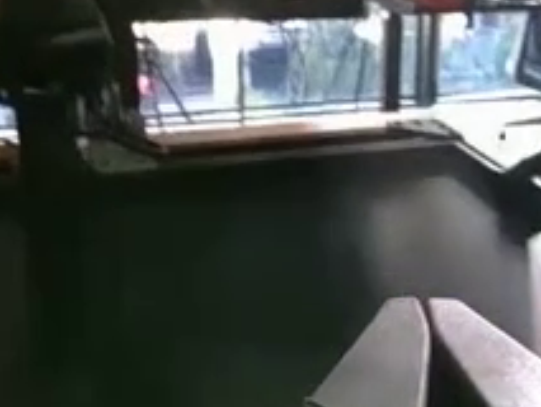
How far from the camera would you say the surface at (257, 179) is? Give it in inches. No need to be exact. 29 inches
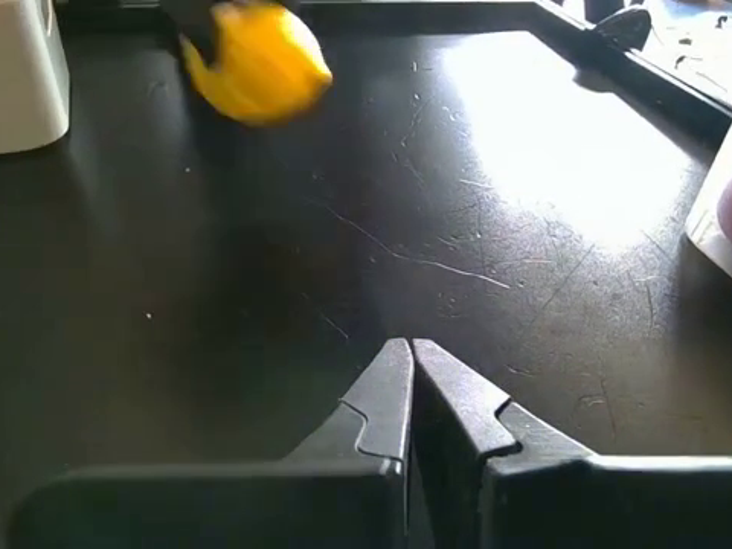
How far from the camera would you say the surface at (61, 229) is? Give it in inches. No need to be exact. 10 inches
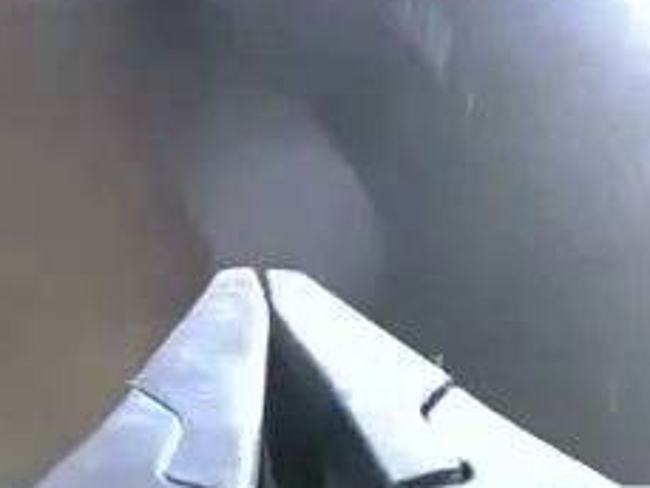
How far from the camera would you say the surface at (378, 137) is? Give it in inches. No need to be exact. 7 inches
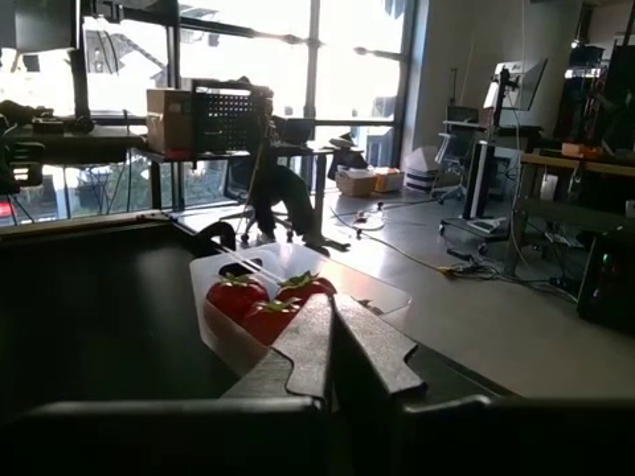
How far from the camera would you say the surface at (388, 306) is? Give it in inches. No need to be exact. 15 inches
